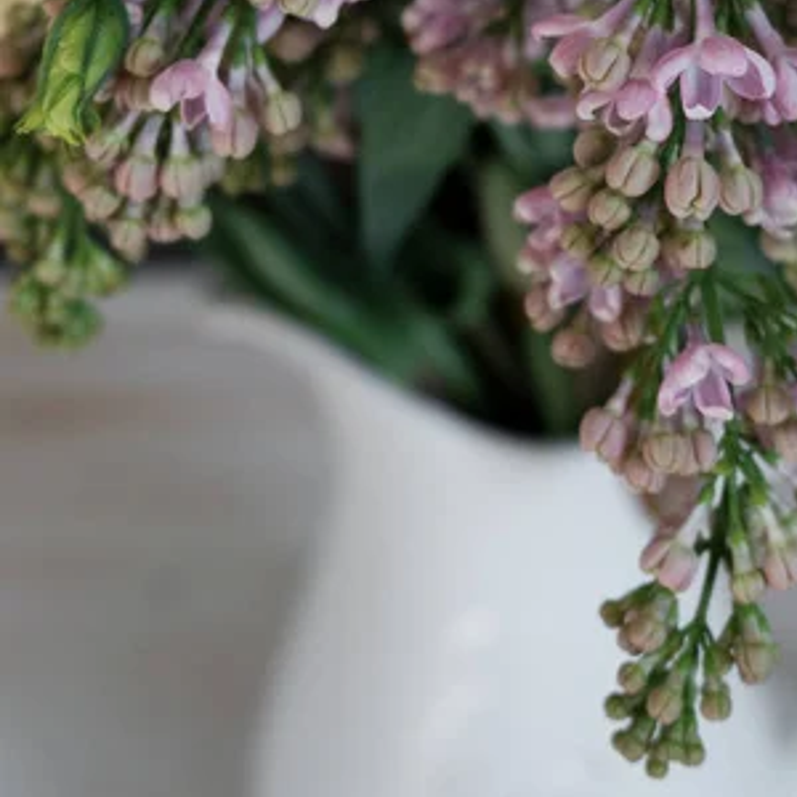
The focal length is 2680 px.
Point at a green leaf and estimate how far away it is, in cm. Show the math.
Pixel: (338, 306)
Edge pixels: (216, 224), (476, 386)
Size in the image = sqrt((476 - 216)**2 + (386 - 224)**2) = 306 px
Physical size ~ 6.5 cm
Distance = focal length * physical size / size in the image = 2680 * 6.5 / 306 = 56.9 cm
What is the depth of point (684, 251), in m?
0.41
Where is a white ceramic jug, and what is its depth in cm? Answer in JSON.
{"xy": [530, 660], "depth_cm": 58.2}
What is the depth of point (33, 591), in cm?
72.4
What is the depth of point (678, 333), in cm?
43.3
